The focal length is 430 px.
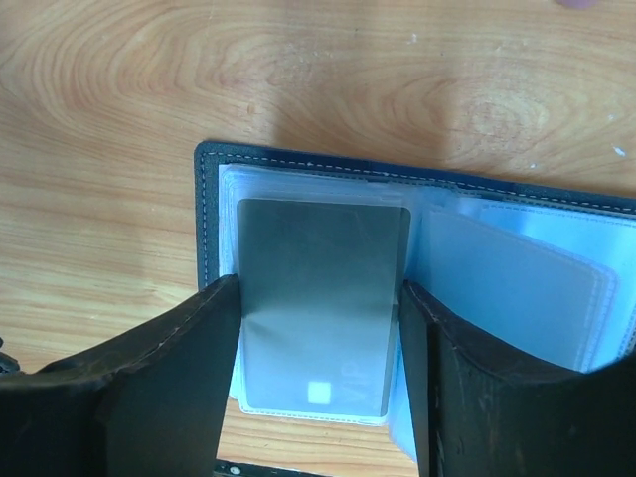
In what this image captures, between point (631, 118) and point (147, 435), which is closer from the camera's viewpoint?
point (147, 435)

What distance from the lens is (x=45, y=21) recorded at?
0.441 feet

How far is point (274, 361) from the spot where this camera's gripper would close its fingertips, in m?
0.031

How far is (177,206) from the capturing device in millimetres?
153

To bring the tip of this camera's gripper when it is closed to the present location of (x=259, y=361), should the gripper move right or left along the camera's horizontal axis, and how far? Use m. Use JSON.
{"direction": "left", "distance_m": 0.021}

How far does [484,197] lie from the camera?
0.428 feet

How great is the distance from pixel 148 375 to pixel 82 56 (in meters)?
0.111

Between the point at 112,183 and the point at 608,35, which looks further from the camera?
the point at 112,183

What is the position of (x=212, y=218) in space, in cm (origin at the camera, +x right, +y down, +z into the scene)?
(-3.7, -0.7, 15.3)

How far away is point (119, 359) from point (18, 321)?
0.140 metres

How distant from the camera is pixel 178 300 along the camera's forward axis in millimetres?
170

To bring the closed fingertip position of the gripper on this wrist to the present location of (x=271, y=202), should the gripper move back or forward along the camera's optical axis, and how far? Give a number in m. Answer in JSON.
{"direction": "back", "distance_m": 0.018}

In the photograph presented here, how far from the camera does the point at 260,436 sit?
0.636 feet

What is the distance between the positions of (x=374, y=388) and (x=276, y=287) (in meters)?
0.053

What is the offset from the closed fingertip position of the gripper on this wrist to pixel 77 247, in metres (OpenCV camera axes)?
(-0.093, -0.014, 0.018)

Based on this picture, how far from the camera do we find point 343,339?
5.78 inches

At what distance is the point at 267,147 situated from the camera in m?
0.139

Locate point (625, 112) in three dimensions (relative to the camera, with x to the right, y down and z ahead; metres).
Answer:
(0.089, -0.036, 0.119)

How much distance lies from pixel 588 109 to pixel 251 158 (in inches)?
4.07

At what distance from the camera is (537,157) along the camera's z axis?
0.418ft

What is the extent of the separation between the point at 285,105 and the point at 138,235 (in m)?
0.074

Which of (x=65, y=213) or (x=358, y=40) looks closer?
(x=358, y=40)

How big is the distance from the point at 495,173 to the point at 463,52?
0.038 metres

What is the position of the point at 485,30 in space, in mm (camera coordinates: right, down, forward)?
(47, -58, 116)

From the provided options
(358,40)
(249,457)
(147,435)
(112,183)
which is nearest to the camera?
(147,435)

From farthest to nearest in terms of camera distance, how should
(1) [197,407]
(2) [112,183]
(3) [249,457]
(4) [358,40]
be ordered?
(3) [249,457], (2) [112,183], (4) [358,40], (1) [197,407]

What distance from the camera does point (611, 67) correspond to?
0.115 metres
